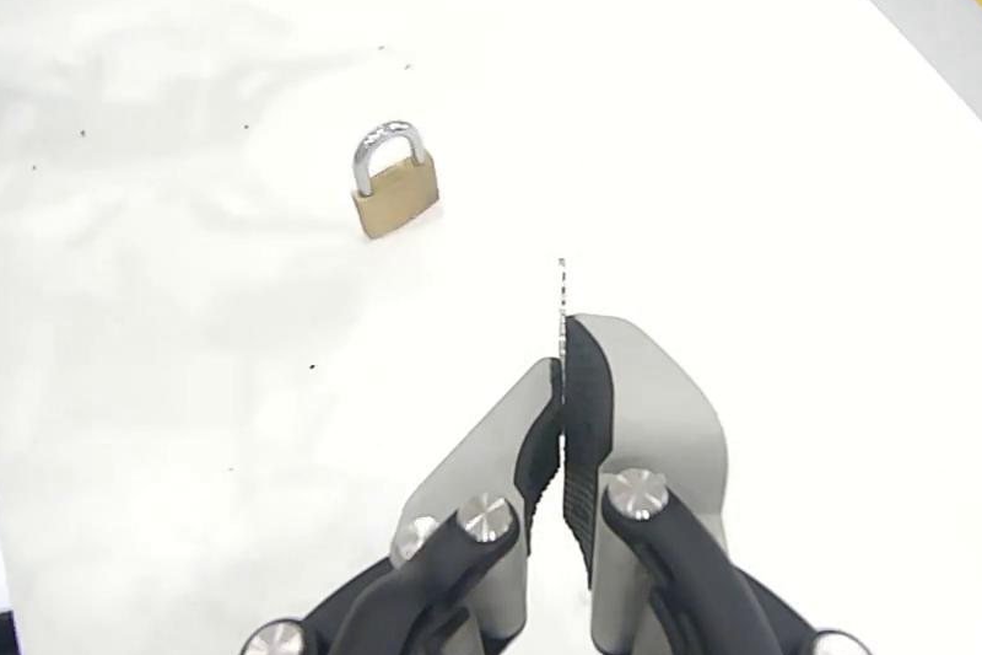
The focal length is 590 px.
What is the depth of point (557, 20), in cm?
38.1
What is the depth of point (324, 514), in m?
0.247
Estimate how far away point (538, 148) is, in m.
0.336
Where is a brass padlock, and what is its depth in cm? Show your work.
Location: (402, 193)
Edge pixels: (353, 193), (430, 155)
Apparent size = √((430 - 353)² + (193 - 155)²) = 86 px
Actual size ≈ 4.2 cm
Depth = focal length · actual size / apparent size = 590 · 4.2 / 86 = 28.8 cm
